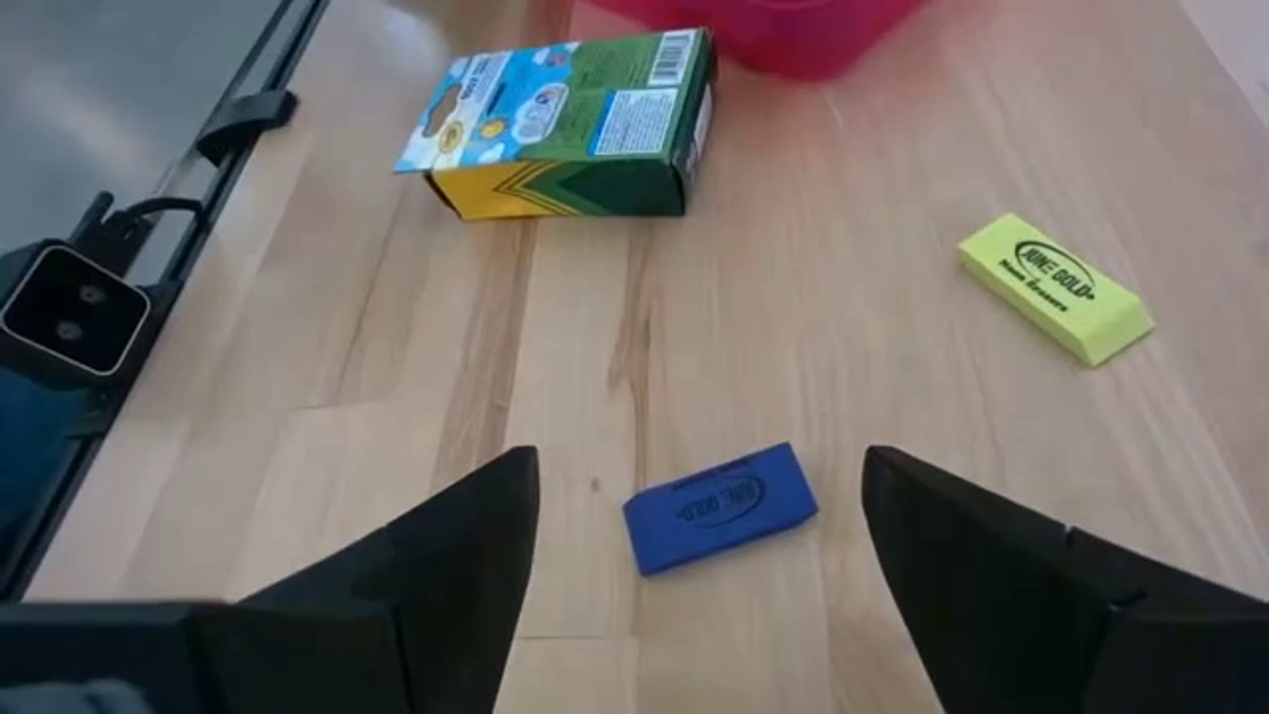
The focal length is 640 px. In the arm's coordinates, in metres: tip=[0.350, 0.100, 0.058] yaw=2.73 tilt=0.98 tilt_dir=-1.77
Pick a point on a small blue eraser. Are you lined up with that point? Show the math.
Small blue eraser: at (718, 504)
Where the gripper would land if it went straight down: (758, 570)
Gap right in the picture ≈ -0.008 m
Gap up in the picture ≈ 0.016 m
Picture right, in the arm's axes = (cos(yaw), sin(yaw)) = (cos(2.73), sin(2.73)) = (-0.916, 0.400)
Picture up, in the arm's axes = (-sin(yaw), cos(yaw)) = (-0.400, -0.916)
Move = gap right × picture right + gap up × picture up = -0.008 × (-0.916, 0.400) + 0.016 × (-0.400, -0.916) = (0.001, -0.018) m
New position = tip + move = (0.350, 0.100) + (0.001, -0.018) = (0.351, 0.082) m
Distance to move = √(0.001² + (-0.018)²) = 0.018 m
Lined up (within 0.02 m)? 0.018 < 0.02, so yes
